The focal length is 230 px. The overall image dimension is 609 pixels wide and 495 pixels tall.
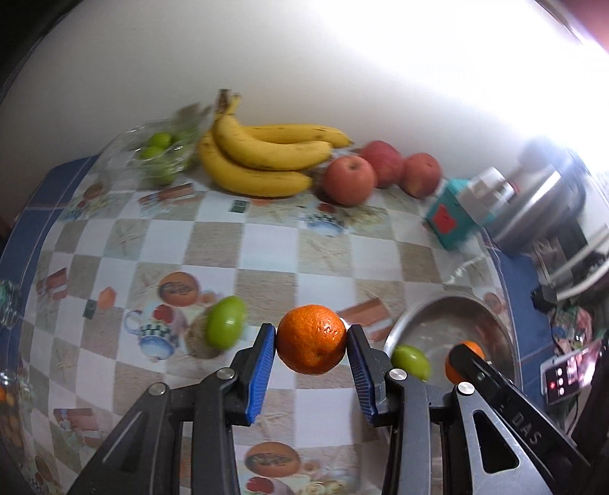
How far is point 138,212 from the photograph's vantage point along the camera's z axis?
0.860ft

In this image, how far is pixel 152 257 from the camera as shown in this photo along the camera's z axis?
239mm

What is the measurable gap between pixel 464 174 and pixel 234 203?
483 mm

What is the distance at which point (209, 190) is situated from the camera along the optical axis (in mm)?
302

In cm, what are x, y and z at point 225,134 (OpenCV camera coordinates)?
(-10.9, -17.5, 25.7)

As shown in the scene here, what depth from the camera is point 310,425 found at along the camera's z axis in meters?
0.189

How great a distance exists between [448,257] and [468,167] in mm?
263

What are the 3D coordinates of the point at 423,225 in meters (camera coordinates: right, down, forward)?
(0.185, -0.069, 0.338)

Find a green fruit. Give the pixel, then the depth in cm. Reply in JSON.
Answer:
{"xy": [410, 361], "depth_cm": 19.8}

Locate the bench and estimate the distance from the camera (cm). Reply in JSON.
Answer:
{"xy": [267, 244], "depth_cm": 27.1}

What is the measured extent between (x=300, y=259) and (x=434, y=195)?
12.03 inches

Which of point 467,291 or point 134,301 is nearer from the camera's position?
point 134,301

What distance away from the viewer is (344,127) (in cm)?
35.1

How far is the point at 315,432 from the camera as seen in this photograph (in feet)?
0.609

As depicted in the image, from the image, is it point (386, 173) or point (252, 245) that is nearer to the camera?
point (252, 245)

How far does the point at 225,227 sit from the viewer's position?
272 millimetres

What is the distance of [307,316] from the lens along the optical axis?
0.374 feet

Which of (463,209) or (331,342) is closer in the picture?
(331,342)

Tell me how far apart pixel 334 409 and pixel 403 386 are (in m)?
0.166
